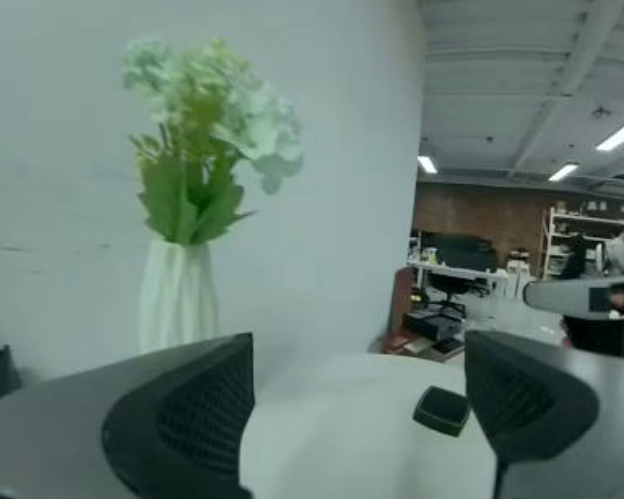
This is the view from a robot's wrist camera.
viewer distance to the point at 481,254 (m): 2.9
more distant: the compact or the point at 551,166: point at 551,166
